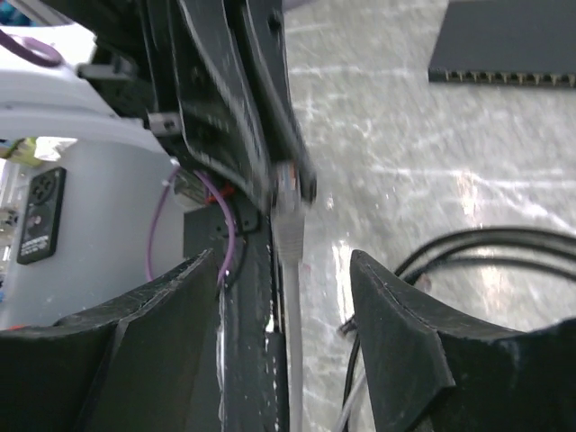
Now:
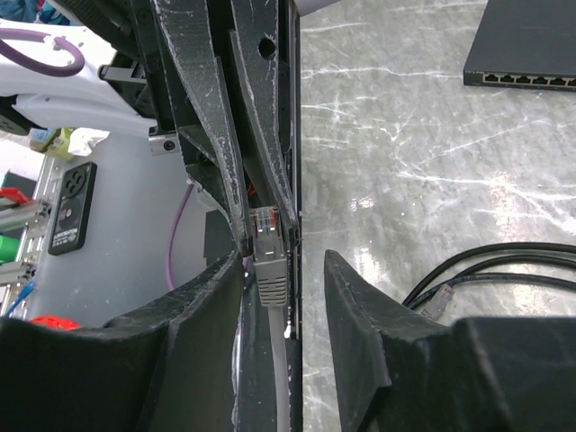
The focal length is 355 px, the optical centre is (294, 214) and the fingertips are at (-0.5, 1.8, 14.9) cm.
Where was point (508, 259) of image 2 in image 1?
[476, 243]
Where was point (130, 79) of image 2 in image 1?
[112, 76]
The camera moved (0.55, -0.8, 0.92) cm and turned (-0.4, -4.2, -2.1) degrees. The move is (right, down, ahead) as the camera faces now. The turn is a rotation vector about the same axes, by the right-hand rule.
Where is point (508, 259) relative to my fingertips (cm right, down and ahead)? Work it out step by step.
In image 1: (476, 243)
Lens distortion: small
Without the rotation = (476, 243) rotated by (0.4, 4.2, 2.1) degrees = (509, 249)
Shift in y = 249 - 259 = -10 px
Pixels from centre = 249 - 214 = 35 px
Depth = (focal length * move down - pixels from centre * move ahead) / shift = (355 * (-0.8) - 35 * 0.92) / (-10) = (-284 - 32.2) / (-10) = -316.2 / (-10) = 31.6 cm
Right of the camera: about 19.3 cm
Down from the camera: about 4.1 cm
From the fingertips = (right, down, depth) - fingertips = (19.3, 4.1, 31.6) - (-0.5, 1.8, 14.9) = (19.8, 2.3, 16.7) cm
Would the fingertips close on that exact spot? no
